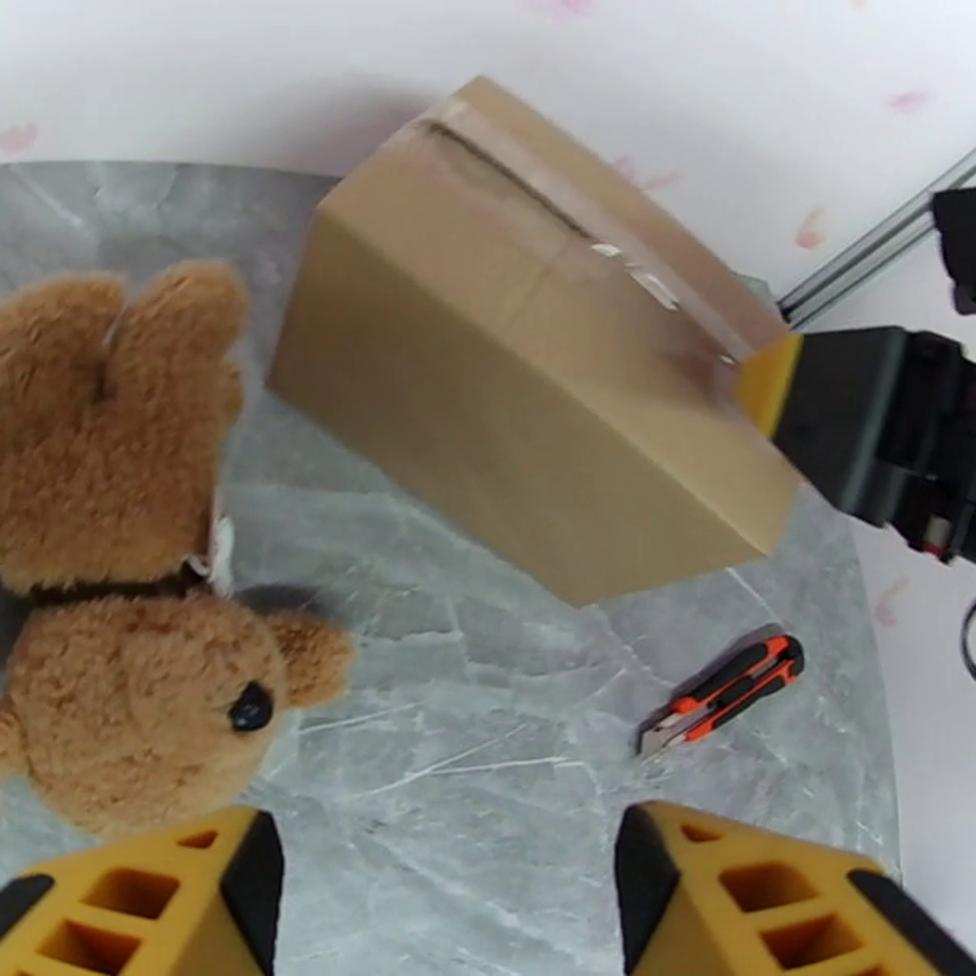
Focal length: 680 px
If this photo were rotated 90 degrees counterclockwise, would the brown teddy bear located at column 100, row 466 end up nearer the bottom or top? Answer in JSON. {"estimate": "bottom"}
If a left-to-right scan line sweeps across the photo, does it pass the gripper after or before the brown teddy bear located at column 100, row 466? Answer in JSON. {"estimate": "after"}
